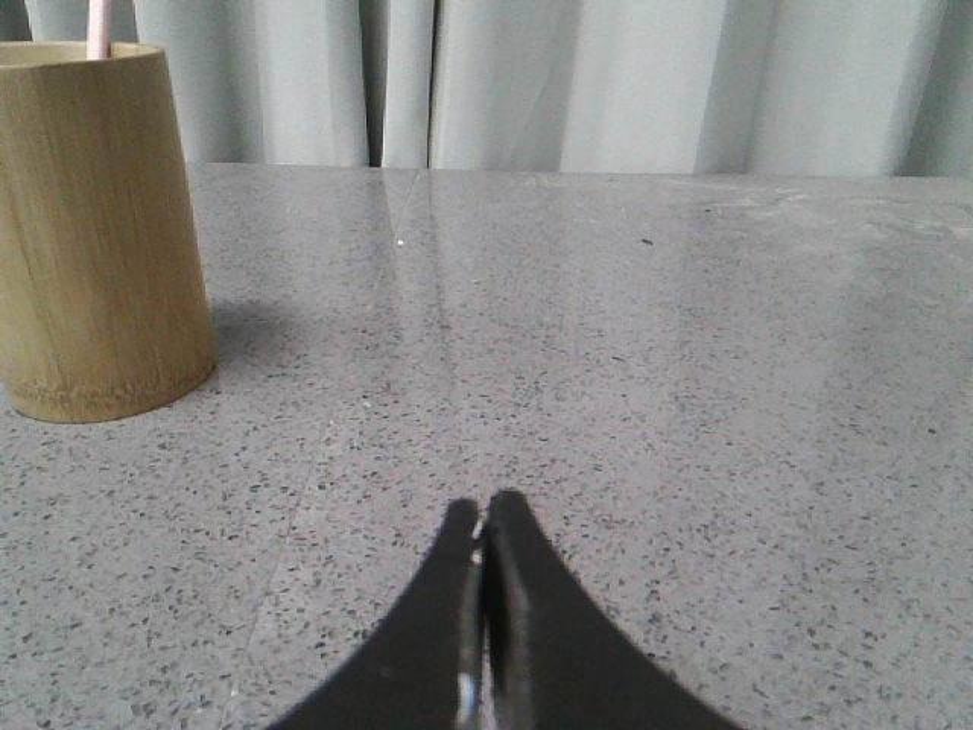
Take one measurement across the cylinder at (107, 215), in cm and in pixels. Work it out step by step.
Physical size: about 12.8 cm
Endpoints: (107, 60), (107, 418)
Size in pixels = 418 - 60 = 358 px
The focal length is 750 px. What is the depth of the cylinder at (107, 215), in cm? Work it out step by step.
Distance = focal length * physical size / size in pixels = 750 * 12.8 / 358 = 26.8 cm
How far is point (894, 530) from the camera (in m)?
0.241
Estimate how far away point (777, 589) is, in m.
0.216
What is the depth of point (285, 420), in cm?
29.0
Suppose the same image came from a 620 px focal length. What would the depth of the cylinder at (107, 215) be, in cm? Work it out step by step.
Distance = focal length * physical size / size in pixels = 620 * 12.8 / 358 = 22.2 cm
